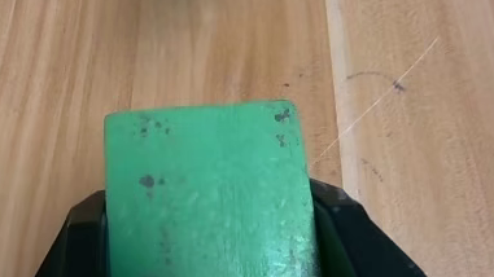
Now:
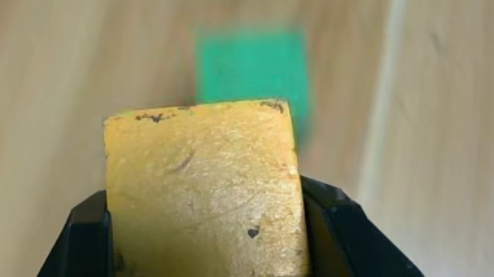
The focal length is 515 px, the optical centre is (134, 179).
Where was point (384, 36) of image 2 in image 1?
[331, 80]
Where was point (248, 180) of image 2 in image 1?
moved
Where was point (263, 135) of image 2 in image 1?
moved
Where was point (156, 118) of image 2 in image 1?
moved
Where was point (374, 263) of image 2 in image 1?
on the gripper
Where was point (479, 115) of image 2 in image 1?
[475, 168]
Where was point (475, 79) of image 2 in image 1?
[455, 122]
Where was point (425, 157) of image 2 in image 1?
[427, 235]
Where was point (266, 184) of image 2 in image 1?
moved
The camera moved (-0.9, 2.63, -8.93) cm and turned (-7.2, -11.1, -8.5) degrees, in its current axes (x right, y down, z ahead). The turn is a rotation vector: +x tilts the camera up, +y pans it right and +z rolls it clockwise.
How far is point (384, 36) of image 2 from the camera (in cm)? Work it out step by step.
Same point in image 1: (331, 80)
Lens distortion: small
Corrected for the turn = (331, 80) rotated by (7.2, 11.1, 8.5) degrees = (485, 39)
Shift in x = 485 - 384 = 101 px
Pixels from centre = 485 - 134 = 351 px
Depth = (focal length · move right - pixels from centre · move ahead) / shift = (515 · (-0.9) - 351 · (-8.93)) / 101 = (-463.5 - (-3134.43)) / 101 = 2670.93 / 101 = 26.4 cm
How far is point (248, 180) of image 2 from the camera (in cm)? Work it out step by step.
Same point in image 1: it moved, so can't triangulate
Depth by eye ≈ 10.5 cm
